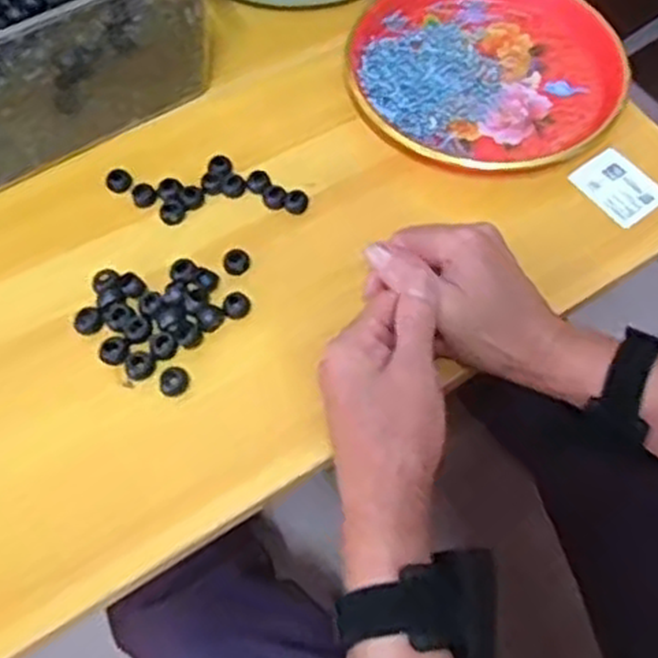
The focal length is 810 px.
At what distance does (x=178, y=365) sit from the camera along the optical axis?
20.66 inches

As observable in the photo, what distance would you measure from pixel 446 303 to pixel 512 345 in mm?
45

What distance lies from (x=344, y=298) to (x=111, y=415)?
0.529 feet

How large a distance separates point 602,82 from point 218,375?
0.371 meters

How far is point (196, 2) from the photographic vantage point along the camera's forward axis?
0.556 meters

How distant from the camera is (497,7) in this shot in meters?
0.656

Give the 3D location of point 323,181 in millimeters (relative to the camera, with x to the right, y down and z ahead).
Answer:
(-3, -110, 586)

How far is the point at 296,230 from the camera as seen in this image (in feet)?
1.877

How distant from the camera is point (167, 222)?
576 mm

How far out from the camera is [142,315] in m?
0.538

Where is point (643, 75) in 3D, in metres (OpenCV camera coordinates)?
(0.495, -0.395, 1.189)

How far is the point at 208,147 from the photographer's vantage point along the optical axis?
2.202 feet

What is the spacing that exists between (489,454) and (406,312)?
38.7cm

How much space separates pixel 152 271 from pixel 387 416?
8.19 inches

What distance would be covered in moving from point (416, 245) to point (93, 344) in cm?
21.2

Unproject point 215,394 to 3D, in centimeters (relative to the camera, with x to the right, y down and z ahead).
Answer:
(-6.7, 3.5, 52.4)

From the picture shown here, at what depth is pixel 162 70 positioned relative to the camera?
588mm

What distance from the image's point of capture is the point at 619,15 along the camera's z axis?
1496 mm
